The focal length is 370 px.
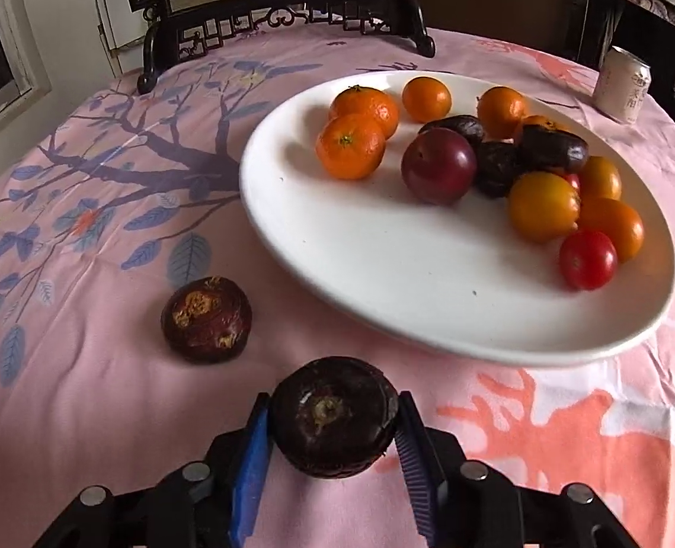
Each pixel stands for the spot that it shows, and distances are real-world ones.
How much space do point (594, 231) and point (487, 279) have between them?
60 mm

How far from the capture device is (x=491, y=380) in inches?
5.29

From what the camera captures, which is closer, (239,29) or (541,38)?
(239,29)

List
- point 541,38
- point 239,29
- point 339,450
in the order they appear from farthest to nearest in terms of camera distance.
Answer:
point 541,38 > point 239,29 > point 339,450

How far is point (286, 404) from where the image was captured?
10.4 cm

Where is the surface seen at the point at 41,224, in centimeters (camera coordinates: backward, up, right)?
(-22.5, 4.8, -24.2)

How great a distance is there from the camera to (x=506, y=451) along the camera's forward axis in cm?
11.6

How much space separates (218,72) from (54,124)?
3.351 feet

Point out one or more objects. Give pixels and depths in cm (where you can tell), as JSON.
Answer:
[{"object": "drink can", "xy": [623, 83]}, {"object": "dark brown round fruit", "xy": [335, 423], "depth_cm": 9.8}, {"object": "white plate", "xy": [401, 278], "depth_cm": 16.2}]

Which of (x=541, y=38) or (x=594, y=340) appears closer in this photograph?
(x=594, y=340)

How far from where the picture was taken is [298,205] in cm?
18.7

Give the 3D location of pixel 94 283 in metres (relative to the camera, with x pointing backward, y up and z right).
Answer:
(-0.177, -0.002, -0.140)

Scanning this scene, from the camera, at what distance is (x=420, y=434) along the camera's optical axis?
0.090 m

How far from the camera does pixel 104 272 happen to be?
0.181 metres

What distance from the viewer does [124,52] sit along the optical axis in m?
1.058

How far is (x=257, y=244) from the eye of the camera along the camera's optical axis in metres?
0.187

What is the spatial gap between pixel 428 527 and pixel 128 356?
145 millimetres

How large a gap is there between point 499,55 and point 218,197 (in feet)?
1.528
